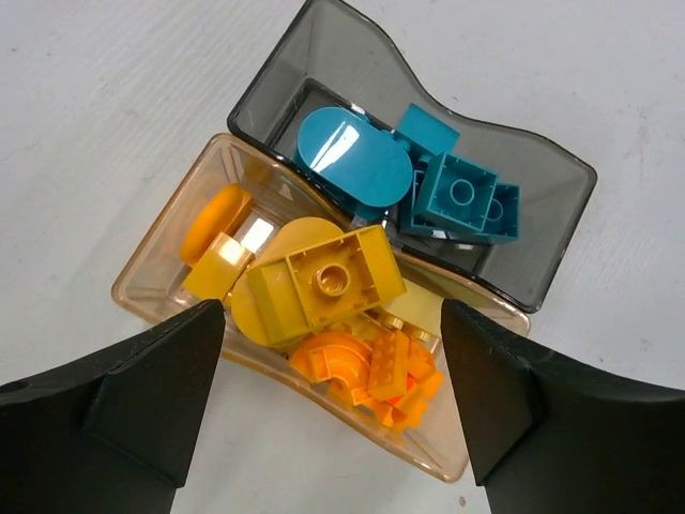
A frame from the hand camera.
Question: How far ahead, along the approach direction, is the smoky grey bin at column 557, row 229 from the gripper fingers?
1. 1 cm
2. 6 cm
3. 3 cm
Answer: 2

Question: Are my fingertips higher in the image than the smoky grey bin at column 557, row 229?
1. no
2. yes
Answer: 1

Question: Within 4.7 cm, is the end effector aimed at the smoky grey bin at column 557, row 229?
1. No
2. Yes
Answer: 1

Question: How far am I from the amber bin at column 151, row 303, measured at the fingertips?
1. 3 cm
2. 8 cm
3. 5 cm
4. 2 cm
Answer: 2

